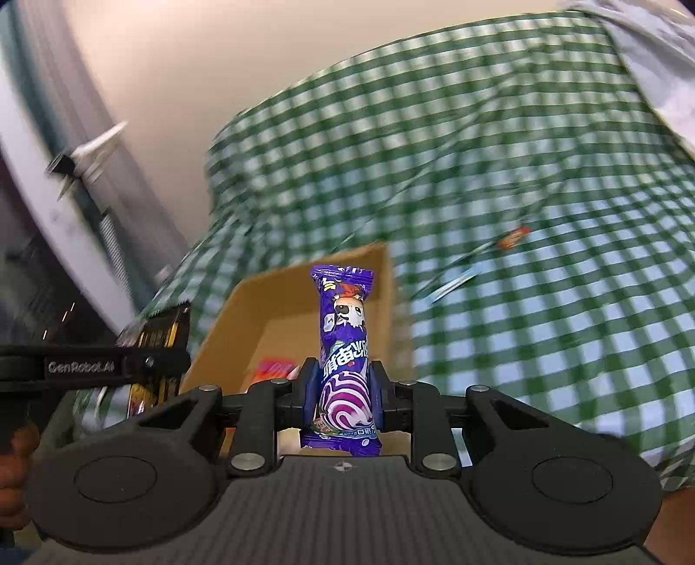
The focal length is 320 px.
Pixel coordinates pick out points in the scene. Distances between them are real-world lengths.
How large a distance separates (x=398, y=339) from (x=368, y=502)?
13.83 inches

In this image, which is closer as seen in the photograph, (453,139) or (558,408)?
(558,408)

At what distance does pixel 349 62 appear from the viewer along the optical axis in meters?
0.63

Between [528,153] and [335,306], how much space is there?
2.119 ft

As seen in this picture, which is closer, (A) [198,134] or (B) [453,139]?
(B) [453,139]

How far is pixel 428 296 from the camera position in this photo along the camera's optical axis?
1.803ft

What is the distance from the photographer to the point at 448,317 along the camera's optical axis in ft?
1.61

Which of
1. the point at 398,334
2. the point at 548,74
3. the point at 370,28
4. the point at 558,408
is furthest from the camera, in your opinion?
the point at 370,28

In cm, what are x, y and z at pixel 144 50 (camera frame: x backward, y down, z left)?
(-71.4, -81.7, 67.8)

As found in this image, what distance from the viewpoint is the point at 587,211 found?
0.52 m

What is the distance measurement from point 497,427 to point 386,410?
33 millimetres

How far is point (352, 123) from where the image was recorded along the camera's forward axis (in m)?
0.69

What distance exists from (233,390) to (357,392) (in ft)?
1.43

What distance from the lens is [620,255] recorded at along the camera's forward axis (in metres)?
0.40

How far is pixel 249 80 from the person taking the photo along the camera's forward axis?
0.78m

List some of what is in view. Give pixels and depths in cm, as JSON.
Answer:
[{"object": "box", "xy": [387, 304], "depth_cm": 37.9}, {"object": "purple candy wrapper", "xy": [345, 348], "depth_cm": 12.9}]

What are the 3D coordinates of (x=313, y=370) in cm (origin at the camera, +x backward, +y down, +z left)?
(-11.7, 2.9, 1.1)

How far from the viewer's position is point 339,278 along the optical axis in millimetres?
162
